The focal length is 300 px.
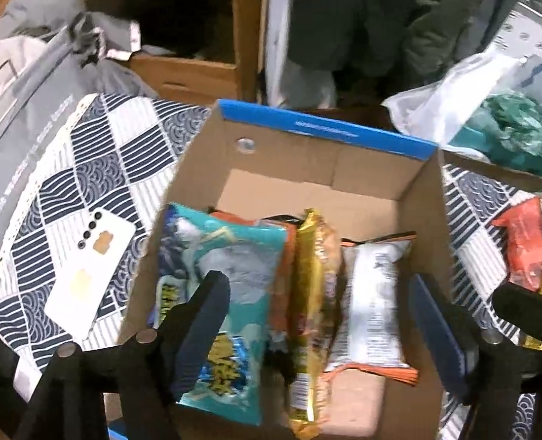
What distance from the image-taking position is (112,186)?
1.180 ft

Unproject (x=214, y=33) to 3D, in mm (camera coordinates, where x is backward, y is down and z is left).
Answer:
(-784, -555, 191)

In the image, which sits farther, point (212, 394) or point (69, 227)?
point (69, 227)

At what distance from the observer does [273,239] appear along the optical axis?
0.241 meters

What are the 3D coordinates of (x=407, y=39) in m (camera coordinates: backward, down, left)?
(-0.398, -0.300, -0.219)

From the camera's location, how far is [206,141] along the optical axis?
27.5cm

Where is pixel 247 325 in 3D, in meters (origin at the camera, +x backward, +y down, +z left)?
(-0.209, 0.075, 0.018)

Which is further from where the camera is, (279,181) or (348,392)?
(279,181)

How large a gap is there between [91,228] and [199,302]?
314 mm

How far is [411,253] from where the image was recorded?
0.272m

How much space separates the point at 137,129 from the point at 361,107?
0.578 metres

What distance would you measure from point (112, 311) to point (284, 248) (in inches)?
8.53

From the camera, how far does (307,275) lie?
270 mm

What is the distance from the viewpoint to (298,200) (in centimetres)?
34.7

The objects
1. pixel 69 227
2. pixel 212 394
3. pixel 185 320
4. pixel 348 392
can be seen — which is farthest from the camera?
pixel 69 227

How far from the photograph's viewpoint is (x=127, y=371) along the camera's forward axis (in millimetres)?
66

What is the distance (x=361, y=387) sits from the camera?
25.3 centimetres

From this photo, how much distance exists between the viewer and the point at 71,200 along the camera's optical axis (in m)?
0.346

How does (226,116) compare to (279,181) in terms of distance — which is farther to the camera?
(279,181)

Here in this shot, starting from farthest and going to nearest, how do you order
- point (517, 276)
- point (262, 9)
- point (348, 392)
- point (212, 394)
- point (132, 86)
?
point (132, 86), point (262, 9), point (517, 276), point (348, 392), point (212, 394)

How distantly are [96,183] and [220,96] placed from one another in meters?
0.489

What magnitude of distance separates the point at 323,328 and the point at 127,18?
91.1 cm

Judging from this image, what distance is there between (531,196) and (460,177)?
0.137m
